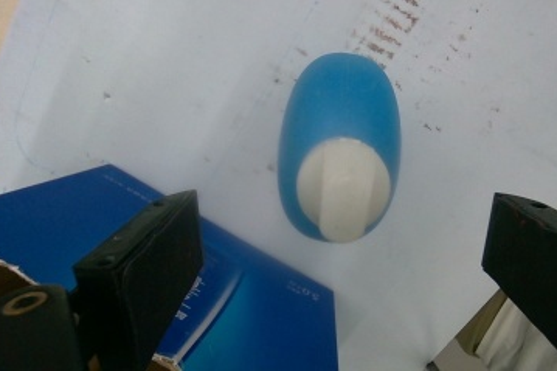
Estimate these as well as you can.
1. the white cap, width
Report lengths in centimetres. Roughly is fine.
3
2. Is the box or is the blue bottle the farther one from the camera?
box
3. What's the camera's distance to the white cap in centimetres? Roughly is fine.
11
